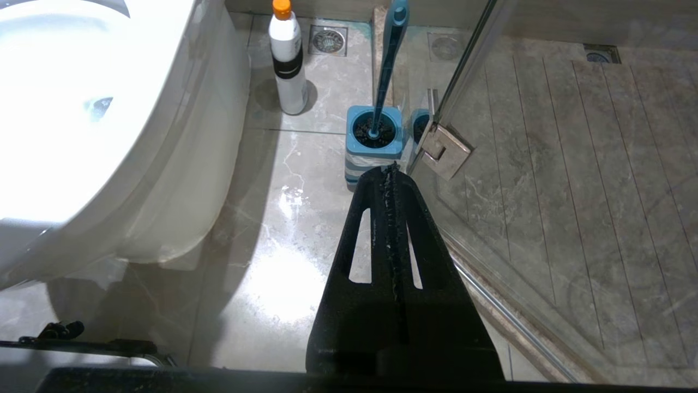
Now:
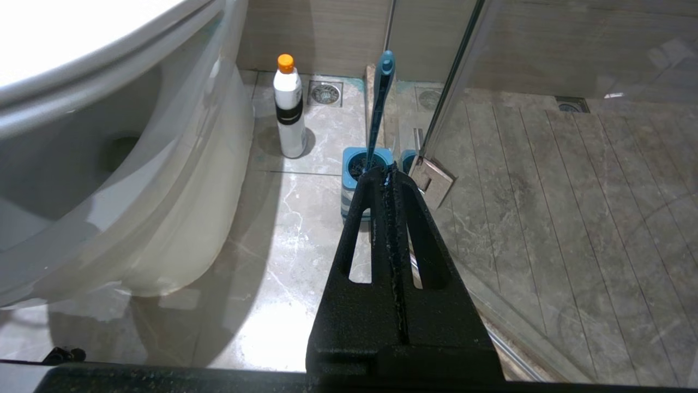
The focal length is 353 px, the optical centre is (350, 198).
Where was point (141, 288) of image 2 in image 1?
[138, 256]
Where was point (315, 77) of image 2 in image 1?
[317, 21]
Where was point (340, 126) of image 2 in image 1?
[344, 78]
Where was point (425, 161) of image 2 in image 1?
[440, 128]
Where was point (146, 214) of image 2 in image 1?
[126, 194]
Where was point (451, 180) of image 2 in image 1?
[468, 150]
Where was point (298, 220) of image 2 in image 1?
[299, 183]
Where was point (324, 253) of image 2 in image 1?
[327, 218]
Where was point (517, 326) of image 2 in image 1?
[526, 298]
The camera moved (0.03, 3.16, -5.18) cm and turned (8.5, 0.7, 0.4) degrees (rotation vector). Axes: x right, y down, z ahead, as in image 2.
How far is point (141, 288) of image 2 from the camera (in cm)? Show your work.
In image 1: (138, 256)
Lens distortion: small
Without the rotation = (138, 256) rotated by (-8.5, -0.7, -0.4) degrees = (125, 314)
Disparity in y = 314 − 288 = 26 px
Pixels from centre = 314 − 198 = 116 px
Depth = (focal length × move down − pixels from centre × move ahead) ÷ disparity = (353 × 3.16 − 116 × (-5.18)) ÷ 26 = (1115.48 − (-600.88)) ÷ 26 = 1716.36 ÷ 26 = 66.0 cm
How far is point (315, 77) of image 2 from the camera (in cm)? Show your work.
In image 1: (317, 21)
Lens distortion: small
Without the rotation = (317, 21) rotated by (-8.5, -0.7, -0.4) degrees = (314, 82)
Disparity in y = 82 − 77 = 5 px, too small to triangulate
Estimated depth ≈ 106.3 cm
